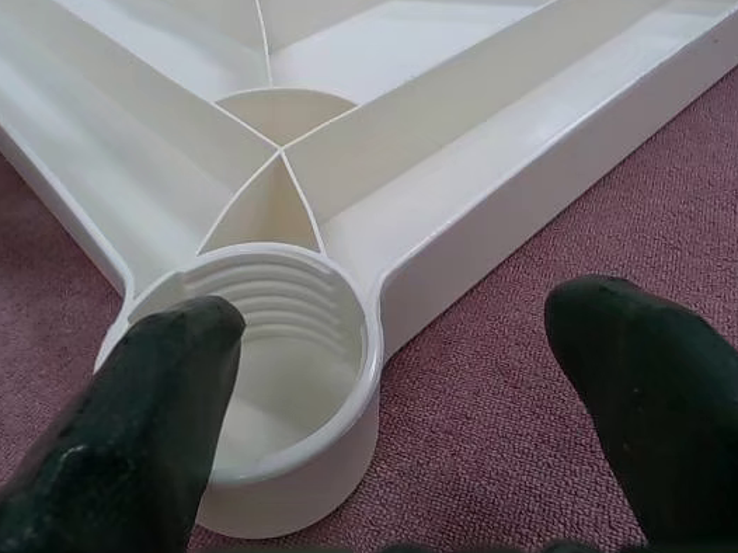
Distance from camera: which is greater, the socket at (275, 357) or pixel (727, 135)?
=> Pixel (727, 135) lies farther out.
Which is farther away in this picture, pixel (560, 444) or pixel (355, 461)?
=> Probably pixel (560, 444).
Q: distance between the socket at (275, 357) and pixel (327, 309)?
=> That's roughly 2.0 centimeters.
